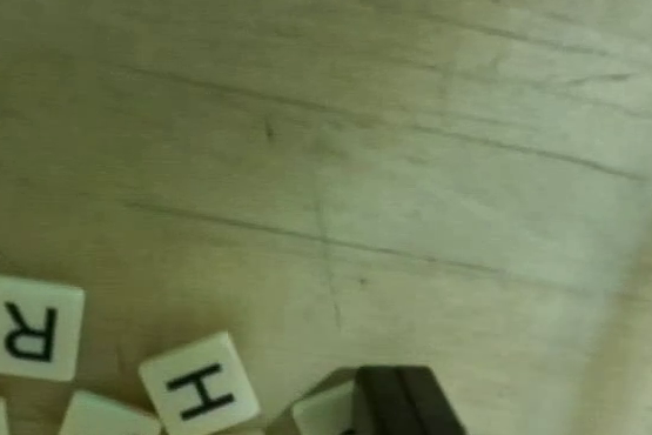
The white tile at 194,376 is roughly 1.9 cm across.
